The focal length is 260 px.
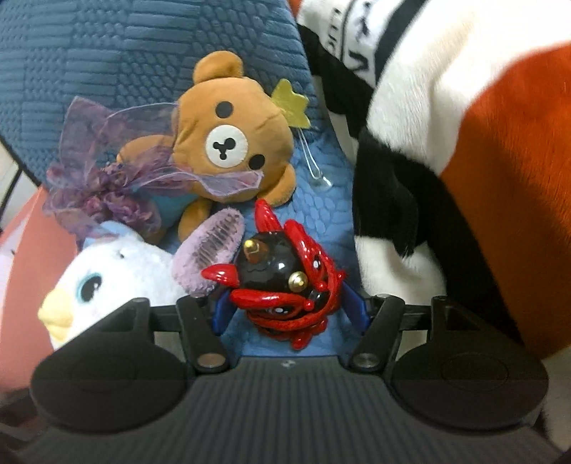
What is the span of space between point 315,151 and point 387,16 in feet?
0.50

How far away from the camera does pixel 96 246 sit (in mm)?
141

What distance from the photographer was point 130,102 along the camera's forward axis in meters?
0.21

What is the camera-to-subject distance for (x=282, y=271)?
0.353 feet

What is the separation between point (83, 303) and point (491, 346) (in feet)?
0.56

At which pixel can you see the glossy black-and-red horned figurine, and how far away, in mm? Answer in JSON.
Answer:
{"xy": [286, 286], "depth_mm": 106}

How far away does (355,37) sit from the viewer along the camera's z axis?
14.9 centimetres

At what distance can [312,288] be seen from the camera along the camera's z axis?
0.366 feet

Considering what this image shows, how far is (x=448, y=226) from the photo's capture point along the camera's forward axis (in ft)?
0.37

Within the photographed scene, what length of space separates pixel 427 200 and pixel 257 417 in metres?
0.12

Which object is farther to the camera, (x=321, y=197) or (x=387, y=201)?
(x=321, y=197)

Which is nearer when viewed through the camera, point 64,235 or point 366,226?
point 366,226

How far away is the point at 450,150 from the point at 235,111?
5.96 inches

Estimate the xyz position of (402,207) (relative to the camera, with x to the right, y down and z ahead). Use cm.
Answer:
(5.5, -0.7, 12.4)

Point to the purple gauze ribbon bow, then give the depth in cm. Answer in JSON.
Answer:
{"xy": [107, 186], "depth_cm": 18.3}

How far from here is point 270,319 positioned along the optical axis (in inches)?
4.50

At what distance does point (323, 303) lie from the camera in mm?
114

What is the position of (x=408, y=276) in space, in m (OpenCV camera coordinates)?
(0.063, 0.030, 0.133)

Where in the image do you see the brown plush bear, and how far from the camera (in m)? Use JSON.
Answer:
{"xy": [228, 143], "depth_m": 0.192}
